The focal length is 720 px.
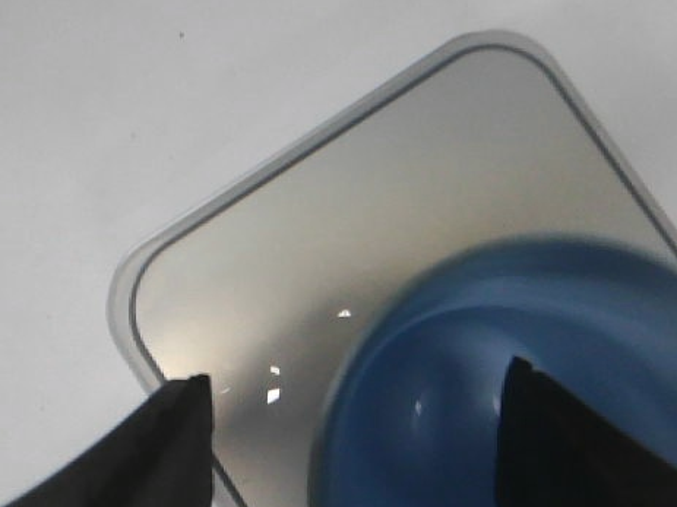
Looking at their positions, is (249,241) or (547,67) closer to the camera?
(249,241)

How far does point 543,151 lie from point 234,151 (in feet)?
0.315

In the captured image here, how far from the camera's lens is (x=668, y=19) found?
239 mm

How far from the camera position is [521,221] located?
0.635ft

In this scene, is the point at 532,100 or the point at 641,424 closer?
the point at 641,424

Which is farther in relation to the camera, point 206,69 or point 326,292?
point 206,69

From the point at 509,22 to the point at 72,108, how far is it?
0.476ft

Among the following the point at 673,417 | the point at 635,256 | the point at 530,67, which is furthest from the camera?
the point at 530,67

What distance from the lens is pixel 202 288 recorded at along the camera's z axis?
19.0 cm

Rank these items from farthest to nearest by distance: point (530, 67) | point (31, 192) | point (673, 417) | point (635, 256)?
point (31, 192) → point (530, 67) → point (635, 256) → point (673, 417)

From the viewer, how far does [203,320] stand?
189mm

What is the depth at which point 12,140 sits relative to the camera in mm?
231

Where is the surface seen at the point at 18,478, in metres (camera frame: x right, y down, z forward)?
(-0.095, 0.067, 0.217)

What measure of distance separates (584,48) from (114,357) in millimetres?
181

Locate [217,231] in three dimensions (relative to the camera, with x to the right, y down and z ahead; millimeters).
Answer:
(-32, -6, 191)

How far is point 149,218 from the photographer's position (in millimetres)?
228

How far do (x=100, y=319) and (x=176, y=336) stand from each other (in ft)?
0.155

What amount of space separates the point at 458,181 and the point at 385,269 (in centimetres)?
3.1

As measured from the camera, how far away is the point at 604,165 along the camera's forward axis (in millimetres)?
195

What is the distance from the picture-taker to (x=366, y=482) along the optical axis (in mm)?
177

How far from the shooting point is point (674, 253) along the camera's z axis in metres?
0.206

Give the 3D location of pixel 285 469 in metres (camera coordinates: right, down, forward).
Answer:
(-0.013, 0.055, 0.184)
